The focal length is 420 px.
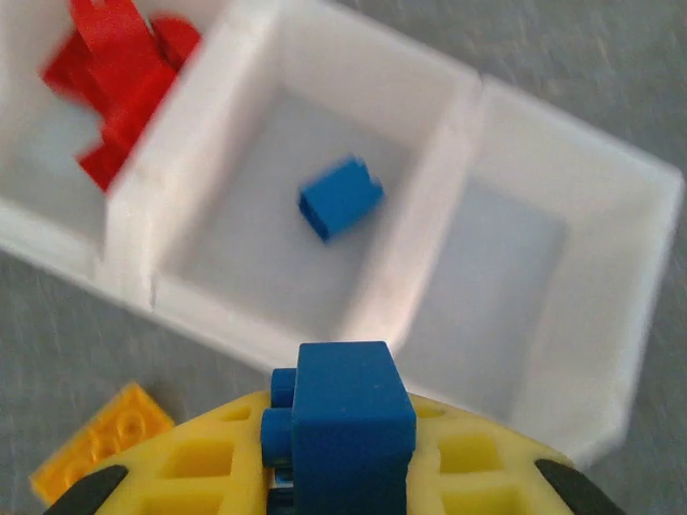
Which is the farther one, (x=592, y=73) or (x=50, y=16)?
(x=592, y=73)

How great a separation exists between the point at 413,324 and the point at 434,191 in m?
0.097

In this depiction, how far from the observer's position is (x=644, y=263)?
0.211 meters

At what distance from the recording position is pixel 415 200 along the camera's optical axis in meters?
0.200

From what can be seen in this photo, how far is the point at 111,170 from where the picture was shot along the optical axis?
9.41 inches

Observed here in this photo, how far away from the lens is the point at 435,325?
267 millimetres

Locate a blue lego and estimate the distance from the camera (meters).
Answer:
(349, 416), 0.065 meters

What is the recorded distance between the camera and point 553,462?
0.062 metres

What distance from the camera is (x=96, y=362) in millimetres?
240

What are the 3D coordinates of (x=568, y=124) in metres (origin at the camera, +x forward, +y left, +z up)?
(0.219, -0.120, 0.070)

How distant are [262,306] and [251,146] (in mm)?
104

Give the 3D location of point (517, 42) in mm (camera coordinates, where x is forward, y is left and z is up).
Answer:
(325, -140, 168)

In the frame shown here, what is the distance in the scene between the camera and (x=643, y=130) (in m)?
0.323

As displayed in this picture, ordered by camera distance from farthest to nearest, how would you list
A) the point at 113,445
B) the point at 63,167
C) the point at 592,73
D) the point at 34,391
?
the point at 592,73
the point at 63,167
the point at 34,391
the point at 113,445

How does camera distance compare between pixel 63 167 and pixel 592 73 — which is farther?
pixel 592 73

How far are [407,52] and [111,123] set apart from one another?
0.156 metres

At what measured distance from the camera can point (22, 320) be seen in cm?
23.9

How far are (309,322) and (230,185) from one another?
0.328 feet
